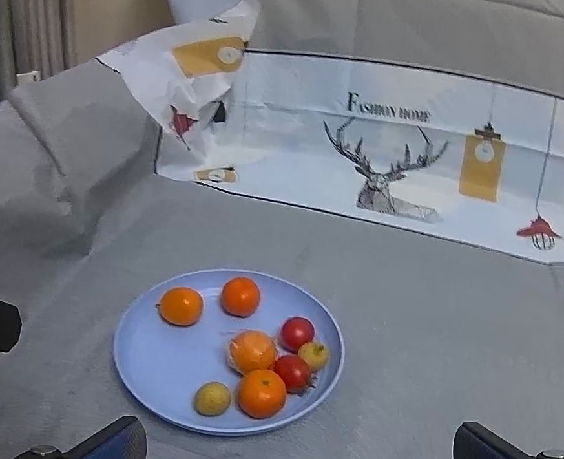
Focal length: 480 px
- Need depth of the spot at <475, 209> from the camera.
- 0.668m.
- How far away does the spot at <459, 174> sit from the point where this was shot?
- 0.702m.
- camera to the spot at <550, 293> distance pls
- 0.514m.
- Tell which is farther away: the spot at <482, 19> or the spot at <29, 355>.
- The spot at <482, 19>.
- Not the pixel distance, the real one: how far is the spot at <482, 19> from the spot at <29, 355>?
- 0.708m.
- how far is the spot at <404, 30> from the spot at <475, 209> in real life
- 0.286m.
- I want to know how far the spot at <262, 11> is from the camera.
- 0.704m.
